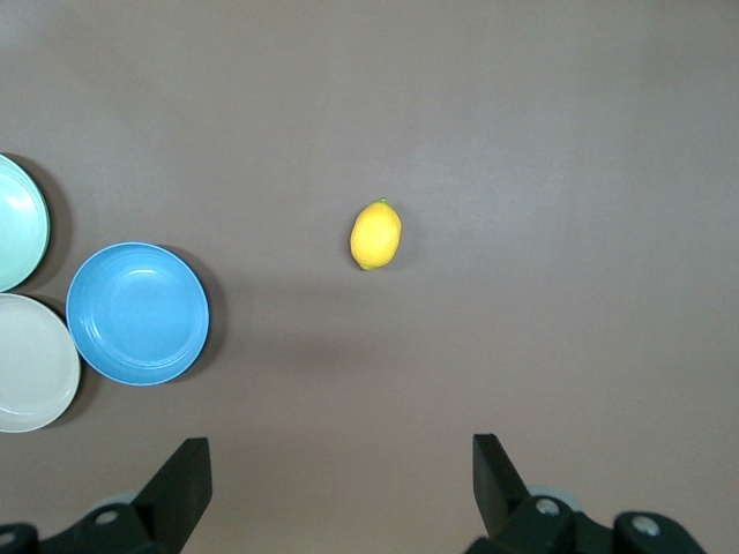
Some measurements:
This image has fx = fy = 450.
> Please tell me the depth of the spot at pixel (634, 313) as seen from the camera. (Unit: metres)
0.602m
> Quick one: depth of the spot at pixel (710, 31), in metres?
0.560m
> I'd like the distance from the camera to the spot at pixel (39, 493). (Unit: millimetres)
671mm
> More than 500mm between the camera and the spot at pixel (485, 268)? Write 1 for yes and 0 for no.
1
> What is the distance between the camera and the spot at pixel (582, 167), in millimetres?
585mm
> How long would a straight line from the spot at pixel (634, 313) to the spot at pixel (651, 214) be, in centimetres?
13.4cm
